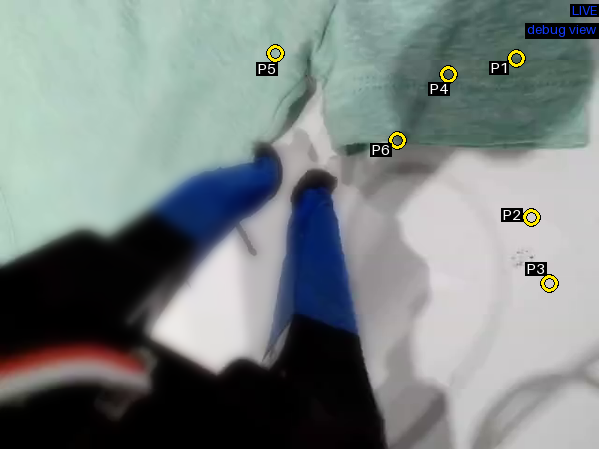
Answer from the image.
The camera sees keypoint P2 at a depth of 0.145m.
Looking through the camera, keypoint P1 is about 0.139m away.
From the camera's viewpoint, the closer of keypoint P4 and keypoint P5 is keypoint P4.
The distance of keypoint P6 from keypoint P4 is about 0.026m.
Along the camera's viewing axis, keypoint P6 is 0.156m out.
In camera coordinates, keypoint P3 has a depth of 0.146m.
